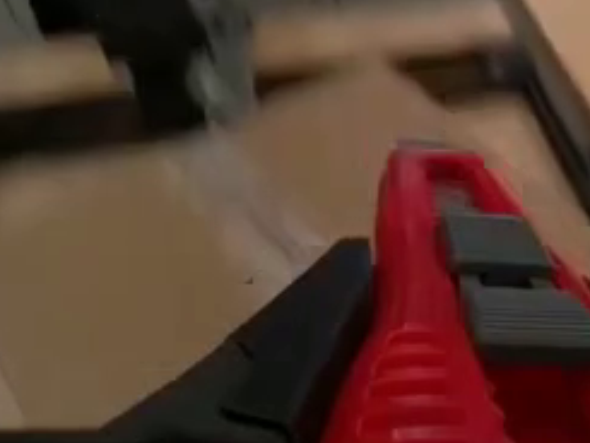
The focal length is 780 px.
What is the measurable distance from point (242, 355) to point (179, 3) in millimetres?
252

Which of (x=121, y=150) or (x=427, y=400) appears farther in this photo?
(x=121, y=150)

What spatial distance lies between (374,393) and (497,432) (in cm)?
1.2

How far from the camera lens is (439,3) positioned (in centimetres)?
91.3

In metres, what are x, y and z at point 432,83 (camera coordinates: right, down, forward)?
(0.147, -0.148, 0.815)

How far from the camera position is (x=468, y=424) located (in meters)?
0.067

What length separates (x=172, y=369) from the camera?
62.6 centimetres

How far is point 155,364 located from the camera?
63.0 cm

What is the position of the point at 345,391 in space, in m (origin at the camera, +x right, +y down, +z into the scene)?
(0.005, 0.016, 0.076)

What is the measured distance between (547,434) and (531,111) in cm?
75.2

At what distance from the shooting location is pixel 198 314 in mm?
658

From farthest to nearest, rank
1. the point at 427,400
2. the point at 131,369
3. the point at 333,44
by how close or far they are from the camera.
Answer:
1. the point at 333,44
2. the point at 131,369
3. the point at 427,400

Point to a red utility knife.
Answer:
[494,405]

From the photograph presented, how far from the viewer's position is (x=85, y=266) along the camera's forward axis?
0.698 m

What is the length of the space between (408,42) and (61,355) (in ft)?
1.582

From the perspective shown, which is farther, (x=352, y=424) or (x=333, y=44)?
(x=333, y=44)

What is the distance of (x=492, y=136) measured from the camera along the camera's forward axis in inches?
30.19

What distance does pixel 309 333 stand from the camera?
3.07 inches
